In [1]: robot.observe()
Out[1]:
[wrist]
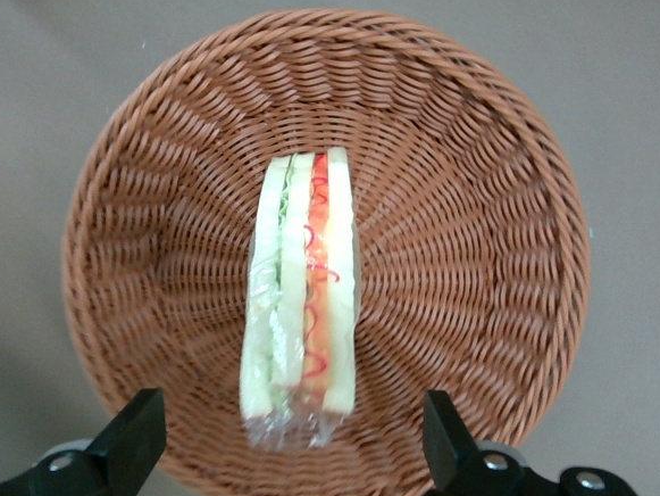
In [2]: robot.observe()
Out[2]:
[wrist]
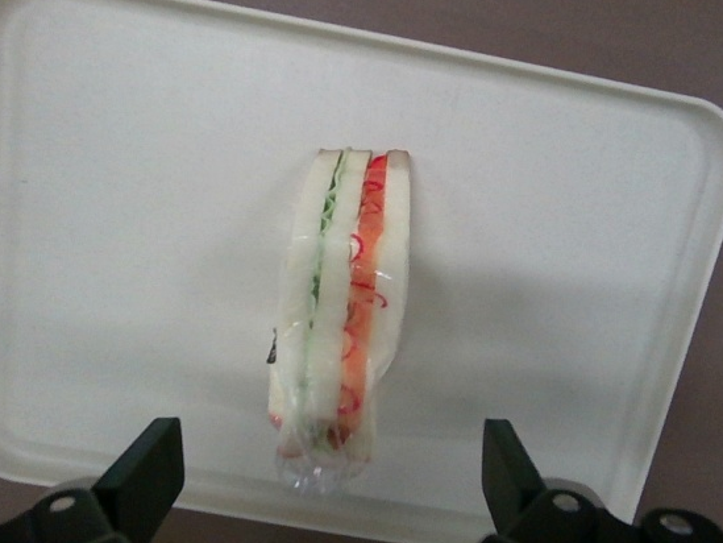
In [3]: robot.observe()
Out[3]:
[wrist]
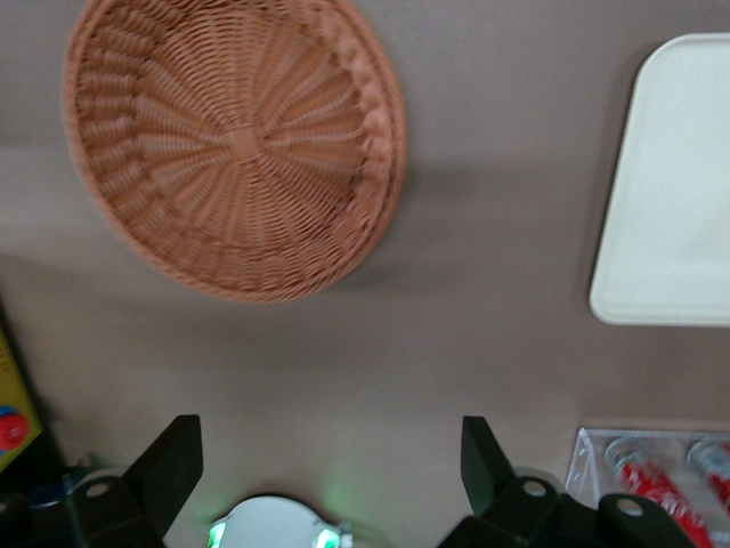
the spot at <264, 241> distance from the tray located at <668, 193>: 0.395 m.
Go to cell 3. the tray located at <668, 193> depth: 0.414 m.
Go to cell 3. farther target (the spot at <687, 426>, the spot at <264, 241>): The spot at <687, 426>.
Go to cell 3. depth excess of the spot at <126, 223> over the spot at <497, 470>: 0.306 m.
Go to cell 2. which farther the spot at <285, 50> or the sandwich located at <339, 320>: The spot at <285, 50>.
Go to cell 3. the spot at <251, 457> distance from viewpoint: 0.603 m.
